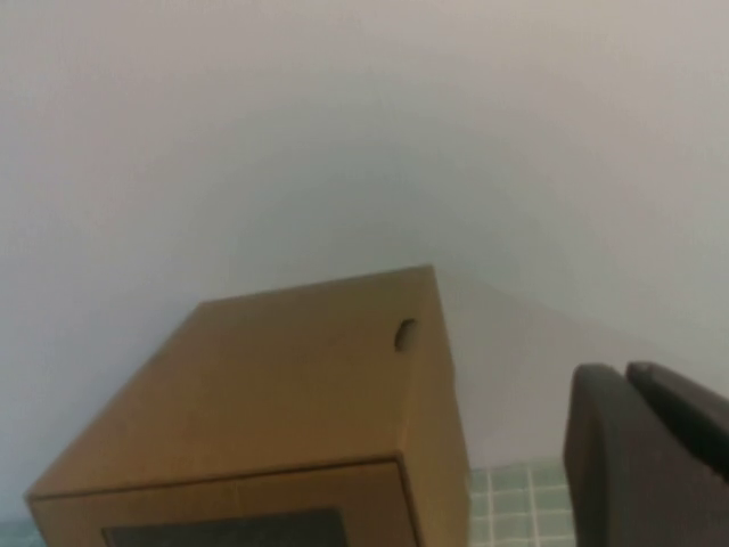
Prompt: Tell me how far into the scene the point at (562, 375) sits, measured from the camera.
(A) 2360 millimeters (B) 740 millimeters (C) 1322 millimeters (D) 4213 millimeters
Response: (B)

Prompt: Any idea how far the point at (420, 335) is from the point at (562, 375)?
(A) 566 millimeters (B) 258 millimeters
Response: (B)

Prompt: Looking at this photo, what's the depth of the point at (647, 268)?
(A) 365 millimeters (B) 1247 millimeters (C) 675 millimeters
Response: (C)

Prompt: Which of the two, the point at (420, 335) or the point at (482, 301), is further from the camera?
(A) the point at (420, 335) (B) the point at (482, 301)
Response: (B)

